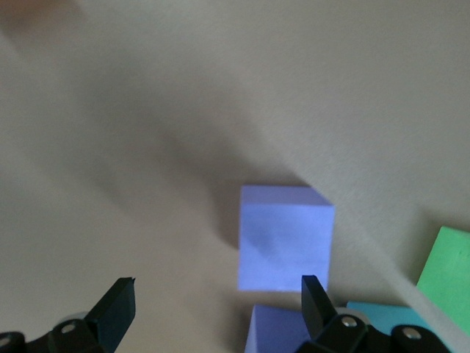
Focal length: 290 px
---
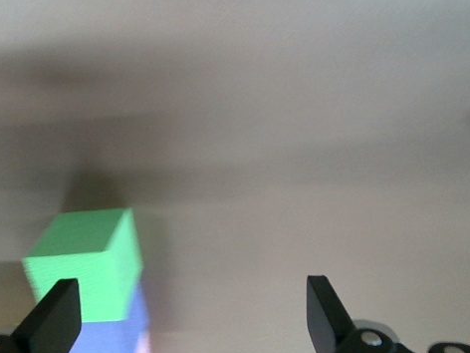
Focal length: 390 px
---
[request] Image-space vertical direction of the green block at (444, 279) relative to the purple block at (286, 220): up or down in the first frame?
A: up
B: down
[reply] B
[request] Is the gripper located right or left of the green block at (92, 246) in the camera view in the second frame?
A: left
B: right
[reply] B
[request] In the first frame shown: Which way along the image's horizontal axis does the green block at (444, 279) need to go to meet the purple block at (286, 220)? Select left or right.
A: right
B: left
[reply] B
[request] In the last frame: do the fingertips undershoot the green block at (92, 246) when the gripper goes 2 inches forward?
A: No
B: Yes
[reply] B
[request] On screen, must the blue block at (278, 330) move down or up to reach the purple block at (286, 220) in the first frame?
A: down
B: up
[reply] B
